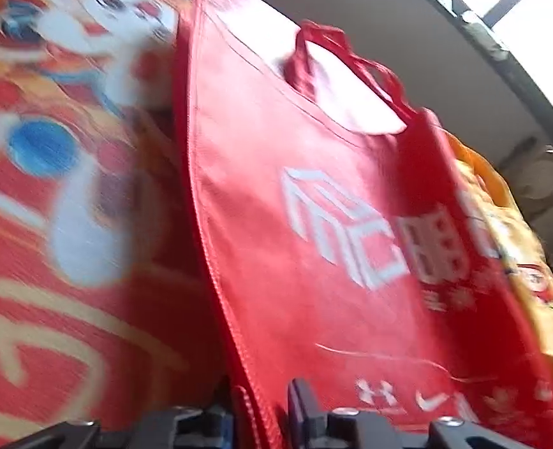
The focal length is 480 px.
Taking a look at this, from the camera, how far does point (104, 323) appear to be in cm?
14.4

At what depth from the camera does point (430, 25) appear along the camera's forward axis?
1.361 m

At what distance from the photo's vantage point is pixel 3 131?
16.5 centimetres

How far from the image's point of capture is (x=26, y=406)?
0.356 feet

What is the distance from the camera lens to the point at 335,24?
1.363 metres

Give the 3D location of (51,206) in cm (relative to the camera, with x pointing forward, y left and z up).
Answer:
(15.9, 8.1, 0.8)

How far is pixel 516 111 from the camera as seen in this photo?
155.5cm

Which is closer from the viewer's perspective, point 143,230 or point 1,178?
point 1,178

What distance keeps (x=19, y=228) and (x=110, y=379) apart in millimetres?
60

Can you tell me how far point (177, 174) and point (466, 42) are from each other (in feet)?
4.822

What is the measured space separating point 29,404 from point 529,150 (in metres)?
1.883

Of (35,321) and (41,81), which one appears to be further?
(41,81)

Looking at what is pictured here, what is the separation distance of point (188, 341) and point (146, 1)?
299 millimetres

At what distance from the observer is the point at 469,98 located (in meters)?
1.526

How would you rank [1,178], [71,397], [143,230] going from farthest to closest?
[143,230]
[1,178]
[71,397]

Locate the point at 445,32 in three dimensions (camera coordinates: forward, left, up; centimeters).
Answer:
(137.6, -53.8, 62.5)

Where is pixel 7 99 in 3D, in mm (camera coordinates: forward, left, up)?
(178, 115, 57)

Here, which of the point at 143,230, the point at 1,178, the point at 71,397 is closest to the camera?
the point at 71,397

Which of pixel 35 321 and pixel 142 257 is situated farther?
pixel 142 257

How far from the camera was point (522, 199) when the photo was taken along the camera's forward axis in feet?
5.745

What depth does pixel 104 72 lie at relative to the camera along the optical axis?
0.239 meters

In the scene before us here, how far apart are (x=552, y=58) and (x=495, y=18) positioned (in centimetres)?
32.0

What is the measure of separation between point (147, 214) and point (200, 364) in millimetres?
67
